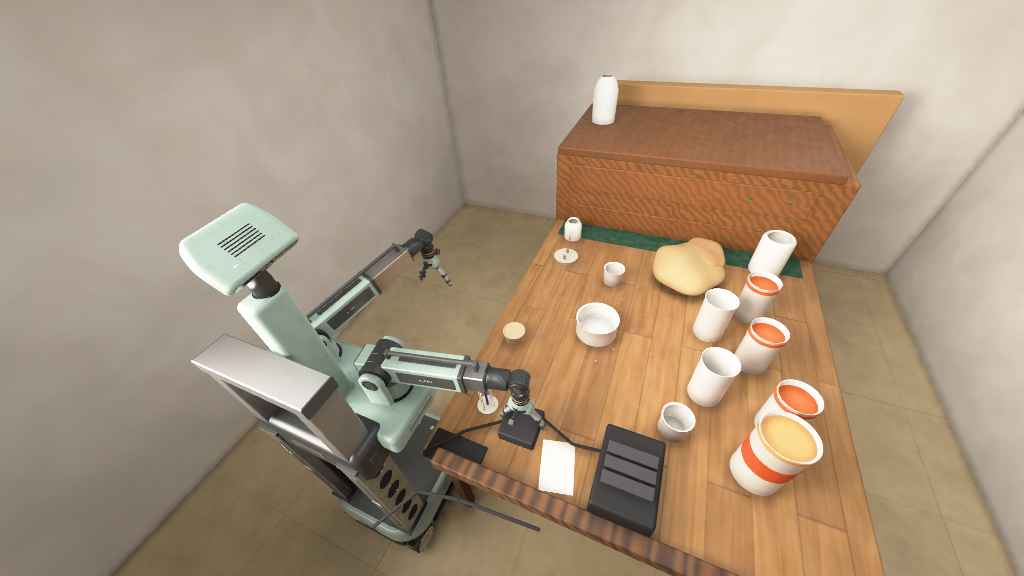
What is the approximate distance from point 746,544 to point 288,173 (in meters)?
2.70

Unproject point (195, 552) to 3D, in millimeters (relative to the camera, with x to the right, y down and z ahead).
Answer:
(-1576, 1317, 1819)

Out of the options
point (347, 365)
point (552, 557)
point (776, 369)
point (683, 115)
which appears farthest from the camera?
point (683, 115)

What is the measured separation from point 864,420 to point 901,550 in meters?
0.66

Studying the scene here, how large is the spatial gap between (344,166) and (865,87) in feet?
11.00

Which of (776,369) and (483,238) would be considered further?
(483,238)

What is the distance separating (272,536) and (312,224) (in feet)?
5.75

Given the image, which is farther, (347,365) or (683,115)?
(683,115)

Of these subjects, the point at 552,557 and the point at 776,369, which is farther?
the point at 552,557

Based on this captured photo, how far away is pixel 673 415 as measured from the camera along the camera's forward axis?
140.8 centimetres

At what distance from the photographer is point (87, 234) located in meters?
1.44

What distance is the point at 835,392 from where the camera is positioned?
144.8cm

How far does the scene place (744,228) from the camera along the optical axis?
2.03 metres

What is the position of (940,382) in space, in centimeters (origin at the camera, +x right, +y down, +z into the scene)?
(253.0, 55.8, 215.6)

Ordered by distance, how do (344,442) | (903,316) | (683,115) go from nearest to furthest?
(344,442), (683,115), (903,316)

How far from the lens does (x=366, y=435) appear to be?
1159 millimetres

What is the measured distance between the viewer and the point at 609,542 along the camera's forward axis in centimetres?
109.4

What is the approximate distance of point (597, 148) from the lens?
207.4cm

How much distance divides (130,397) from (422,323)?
158.6 cm

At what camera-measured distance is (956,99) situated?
2.13 meters

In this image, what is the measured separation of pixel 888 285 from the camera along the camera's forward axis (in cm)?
280.4

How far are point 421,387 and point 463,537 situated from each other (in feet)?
3.32

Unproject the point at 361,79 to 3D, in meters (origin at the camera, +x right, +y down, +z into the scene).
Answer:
(-1.017, -1.409, 2.469)
